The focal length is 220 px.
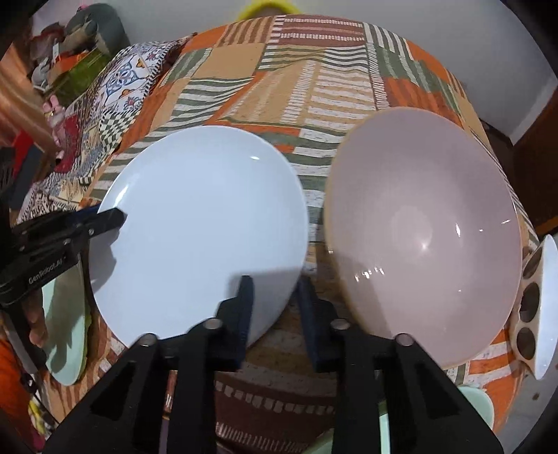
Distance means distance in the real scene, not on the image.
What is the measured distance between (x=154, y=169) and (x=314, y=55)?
322 mm

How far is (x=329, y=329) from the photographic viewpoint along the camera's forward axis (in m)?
0.07

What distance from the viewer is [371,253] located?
122 millimetres

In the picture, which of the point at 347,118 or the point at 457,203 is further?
the point at 347,118

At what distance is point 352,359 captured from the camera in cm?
5.6

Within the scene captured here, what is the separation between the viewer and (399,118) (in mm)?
102

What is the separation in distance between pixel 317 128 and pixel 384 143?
0.315 ft

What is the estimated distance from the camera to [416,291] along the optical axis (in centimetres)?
11.8

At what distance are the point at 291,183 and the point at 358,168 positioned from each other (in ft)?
0.16

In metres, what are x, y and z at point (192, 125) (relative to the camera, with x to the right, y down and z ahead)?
(-0.097, -0.127, 0.222)

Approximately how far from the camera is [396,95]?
8.22 inches

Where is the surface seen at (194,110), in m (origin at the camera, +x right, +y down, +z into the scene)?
(-0.115, -0.178, 0.266)

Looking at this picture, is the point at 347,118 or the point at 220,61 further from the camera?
the point at 220,61

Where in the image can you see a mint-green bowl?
(474, 398)

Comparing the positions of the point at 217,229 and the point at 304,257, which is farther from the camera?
the point at 217,229

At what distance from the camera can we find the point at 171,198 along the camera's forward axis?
0.547ft

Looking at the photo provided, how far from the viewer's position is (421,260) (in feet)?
0.41

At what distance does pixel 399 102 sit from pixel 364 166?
0.19m
